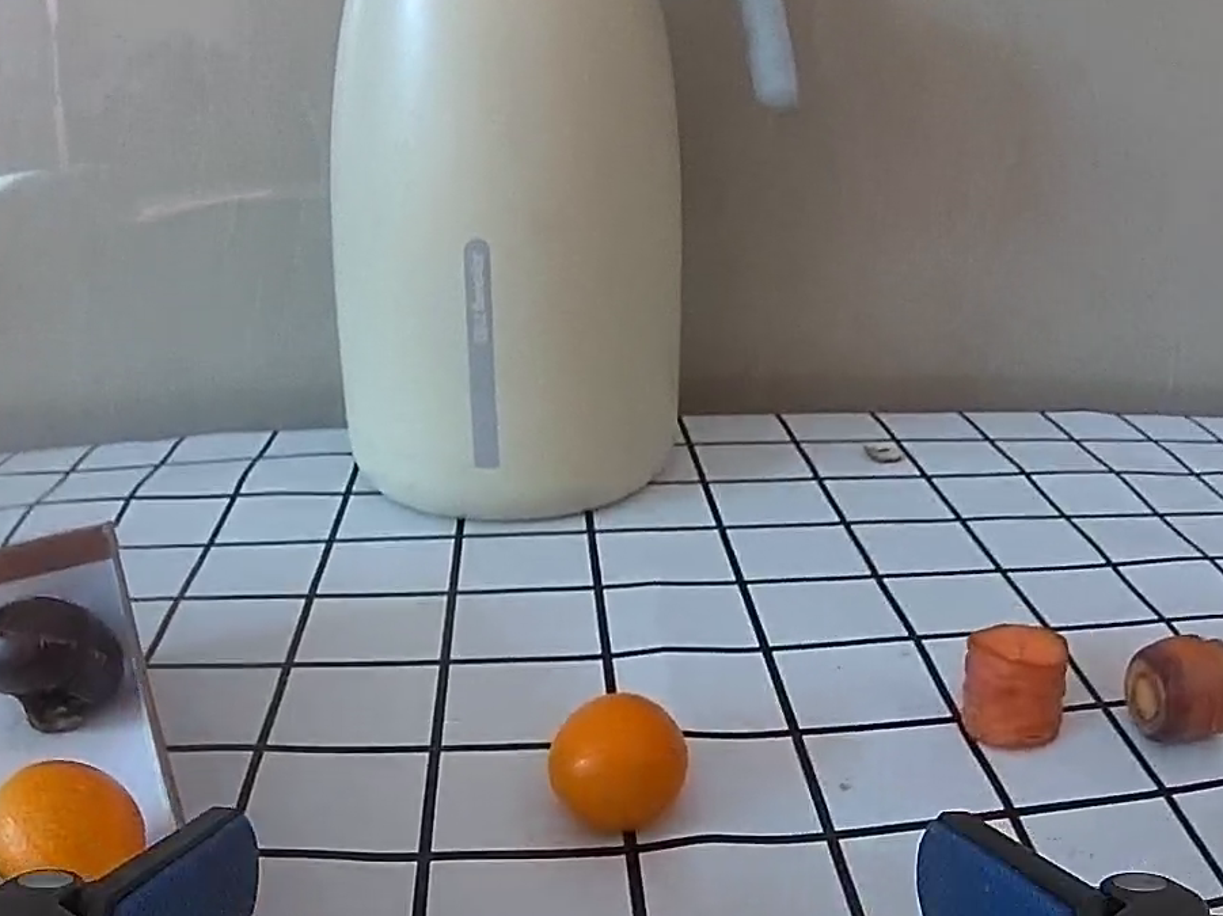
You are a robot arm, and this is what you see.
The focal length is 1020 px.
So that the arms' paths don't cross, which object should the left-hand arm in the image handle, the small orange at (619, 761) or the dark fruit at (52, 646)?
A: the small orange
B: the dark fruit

B

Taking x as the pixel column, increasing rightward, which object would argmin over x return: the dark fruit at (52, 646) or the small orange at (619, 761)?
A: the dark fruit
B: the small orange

A

